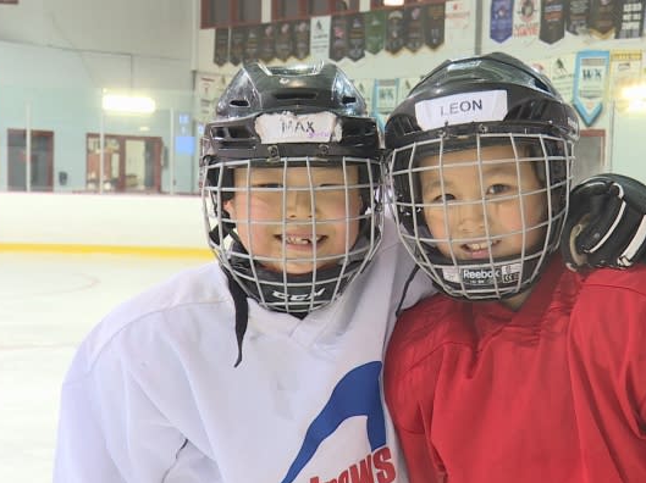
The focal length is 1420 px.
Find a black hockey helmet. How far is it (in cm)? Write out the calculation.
Pixel: (288, 143)
Opposite edges: (288, 67), (291, 311)
Apparent size = sqrt((291 - 288)^2 + (311 - 67)^2) = 244 px
Real size: about 31.5 cm
Distance from the camera = focal length * real size / apparent size = 1420 * 31.5 / 244 = 183.3 cm
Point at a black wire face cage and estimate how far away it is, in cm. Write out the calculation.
Pixel: (482, 206)
Opposite edges: (399, 236), (570, 175)
Apparent size = sqrt((570 - 399)^2 + (236 - 175)^2) = 182 px
Real size: about 22.6 cm
Distance from the camera = focal length * real size / apparent size = 1420 * 22.6 / 182 = 176.3 cm
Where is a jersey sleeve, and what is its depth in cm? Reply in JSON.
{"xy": [413, 420], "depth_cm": 189.0}
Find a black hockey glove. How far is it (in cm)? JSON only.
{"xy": [616, 225], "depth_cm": 167.1}
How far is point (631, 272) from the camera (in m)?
1.658
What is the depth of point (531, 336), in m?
1.756
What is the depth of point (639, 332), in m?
1.635
